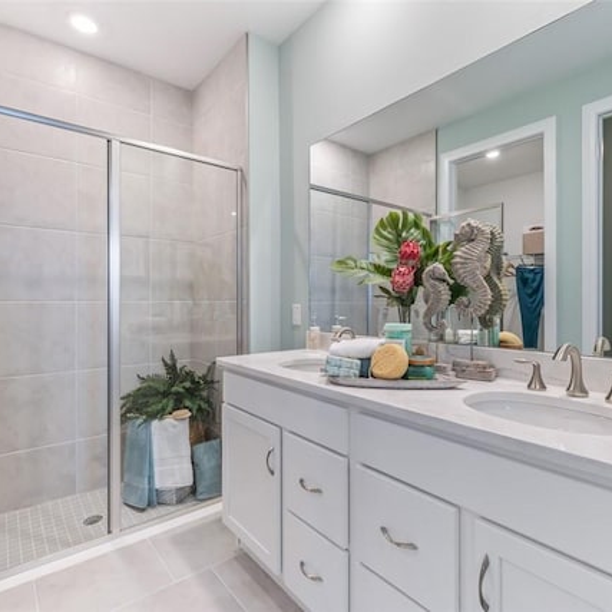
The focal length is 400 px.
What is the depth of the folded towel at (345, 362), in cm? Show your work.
Edge pixels: (325, 360), (361, 364)
True span ≈ 10.9 cm
Span in the image = √((361 − 325)² + (364 − 360)²) = 36 px
Depth = focal length × true span / span in the image = 400 × 10.9 / 36 = 121.1 cm
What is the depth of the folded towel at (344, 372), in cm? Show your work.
Edge pixels: (323, 371), (360, 373)
True span ≈ 11.1 cm
Span in the image = √((360 − 323)² + (373 − 371)²) = 37 px
Depth = focal length × true span / span in the image = 400 × 11.1 / 37 = 120.0 cm
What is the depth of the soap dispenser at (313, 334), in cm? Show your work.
Edge pixels: (313, 315), (313, 349)
True span ≈ 16.2 cm
Span in the image = 349 − 315 = 34 px
Depth = focal length × true span / span in the image = 400 × 16.2 / 34 = 190.6 cm
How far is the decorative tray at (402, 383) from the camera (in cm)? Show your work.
Edge pixels: (329, 383), (462, 384)
True span ≈ 37.3 cm
Span in the image = √((462 − 329)² + (384 − 383)²) = 133 px
Depth = focal length × true span / span in the image = 400 × 37.3 / 133 = 112.2 cm
